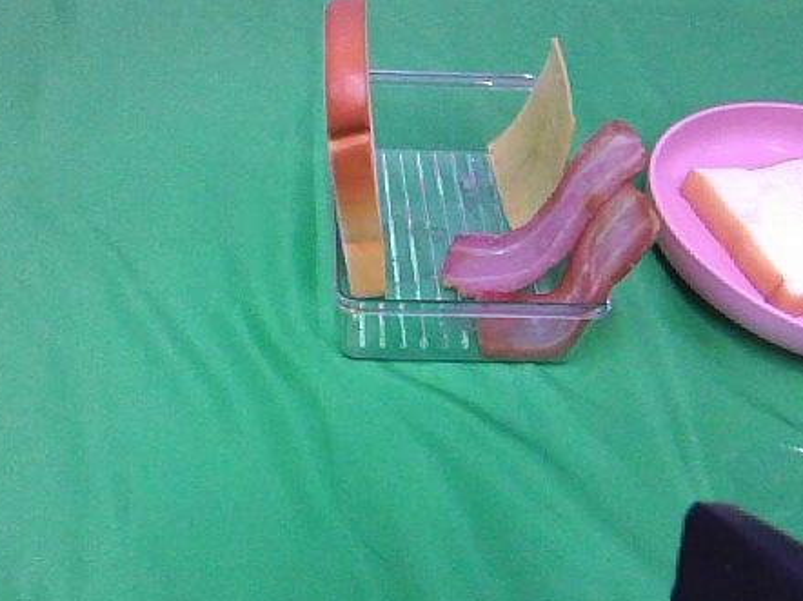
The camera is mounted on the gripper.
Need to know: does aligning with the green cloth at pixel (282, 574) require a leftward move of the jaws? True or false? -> True.
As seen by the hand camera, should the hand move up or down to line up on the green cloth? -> down
